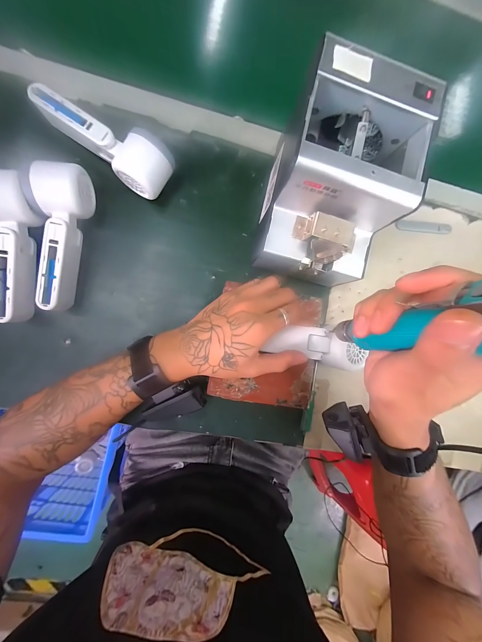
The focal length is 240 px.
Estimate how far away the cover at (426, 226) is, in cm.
38.1
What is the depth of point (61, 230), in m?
0.25
